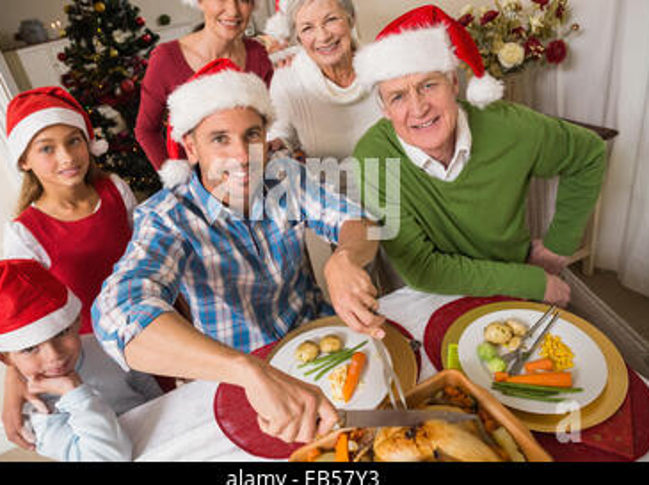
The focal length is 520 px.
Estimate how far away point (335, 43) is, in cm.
148.8
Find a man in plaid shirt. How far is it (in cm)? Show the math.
Location: (235, 256)
Opposite edges: (217, 61), (264, 430)
Size in the image = √((264 − 217)² + (430 − 61)²) = 372 px
Physical size ≈ 76.0 cm
Distance = focal length × physical size ÷ size in the image = 520 × 76.0 ÷ 372 = 106.2 cm
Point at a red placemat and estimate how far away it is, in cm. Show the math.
Location: (594, 439)
Opposite edges: (429, 318), (648, 450)
Size in the image = √((648 − 429)² + (450 − 318)²) = 256 px
Physical size ≈ 35.1 cm
Distance = focal length × physical size ÷ size in the image = 520 × 35.1 ÷ 256 = 71.3 cm
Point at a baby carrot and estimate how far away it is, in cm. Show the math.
Location: (543, 379)
Opposite edges: (505, 381), (571, 379)
Size in the image = √((571 − 505)² + (381 − 379)²) = 66 px
Physical size ≈ 9.8 cm
Distance = focal length × physical size ÷ size in the image = 520 × 9.8 ÷ 66 = 77.2 cm
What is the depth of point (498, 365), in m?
0.808
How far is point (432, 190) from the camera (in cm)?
116.9
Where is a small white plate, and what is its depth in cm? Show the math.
Location: (568, 334)
Opposite edges: (459, 341), (605, 379)
Size in the image = √((605 − 459)² + (379 − 341)²) = 151 px
Physical size ≈ 23.7 cm
Distance = focal length × physical size ÷ size in the image = 520 × 23.7 ÷ 151 = 81.6 cm
